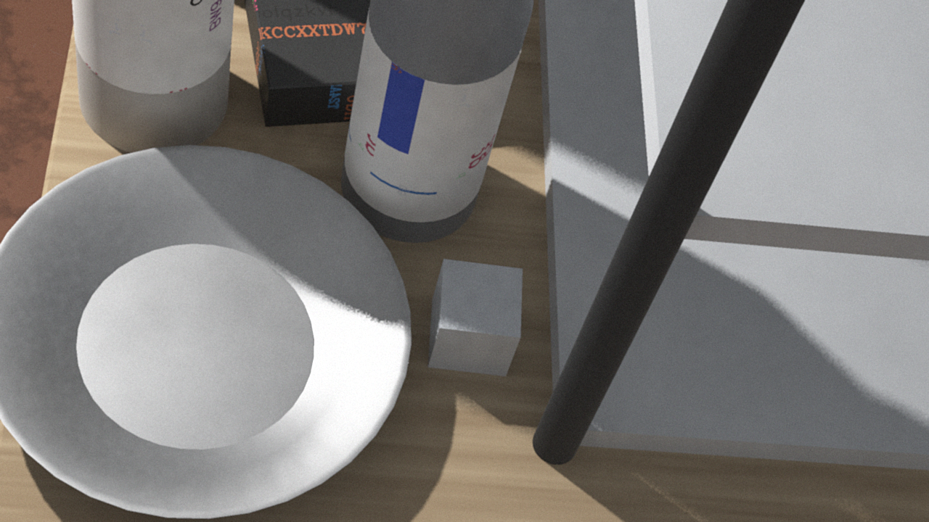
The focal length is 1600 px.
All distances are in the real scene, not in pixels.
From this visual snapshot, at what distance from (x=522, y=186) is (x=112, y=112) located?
0.168 metres

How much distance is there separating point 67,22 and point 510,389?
965 millimetres

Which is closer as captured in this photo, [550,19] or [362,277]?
[362,277]

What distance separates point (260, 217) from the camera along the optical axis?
617 mm

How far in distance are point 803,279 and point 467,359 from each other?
0.144 metres

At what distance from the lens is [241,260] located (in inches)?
24.17

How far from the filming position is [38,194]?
1350 mm

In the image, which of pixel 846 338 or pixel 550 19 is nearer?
pixel 846 338

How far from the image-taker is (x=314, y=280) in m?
0.610

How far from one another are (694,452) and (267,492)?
165mm

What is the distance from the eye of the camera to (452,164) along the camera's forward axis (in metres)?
0.594

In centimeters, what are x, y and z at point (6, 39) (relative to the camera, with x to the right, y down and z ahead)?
(-41.1, -19.9, 143.2)

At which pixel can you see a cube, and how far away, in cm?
[475, 317], 58.6 cm

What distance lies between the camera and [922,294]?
647mm

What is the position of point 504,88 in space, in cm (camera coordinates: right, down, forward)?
(1.4, -6.2, 57.3)

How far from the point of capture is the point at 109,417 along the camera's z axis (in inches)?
22.45

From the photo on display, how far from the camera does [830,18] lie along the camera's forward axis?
0.521 meters

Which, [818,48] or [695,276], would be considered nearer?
[818,48]
